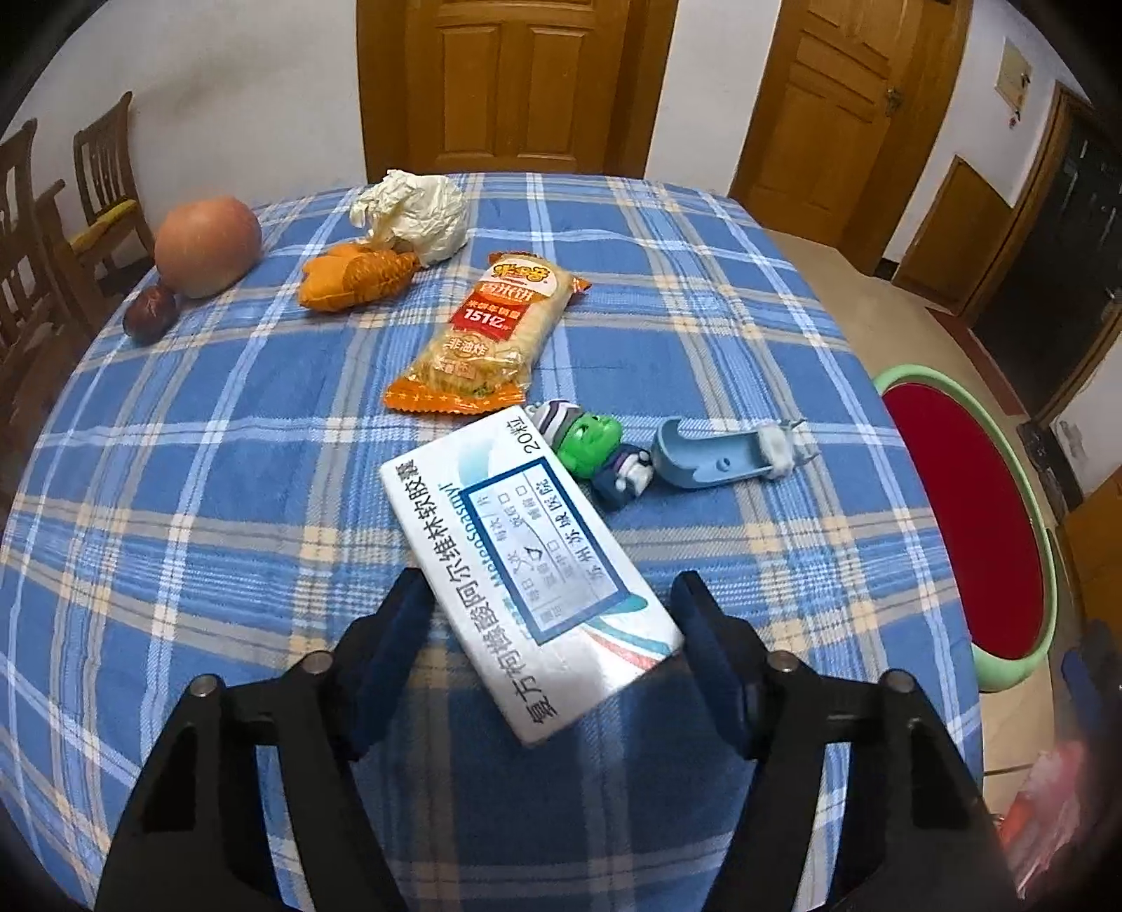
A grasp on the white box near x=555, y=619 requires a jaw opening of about 48 millimeters.
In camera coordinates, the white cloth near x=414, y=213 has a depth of 181 millimeters.
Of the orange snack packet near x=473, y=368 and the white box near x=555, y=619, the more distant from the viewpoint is the orange snack packet.
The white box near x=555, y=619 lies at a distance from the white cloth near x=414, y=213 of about 195 millimeters.
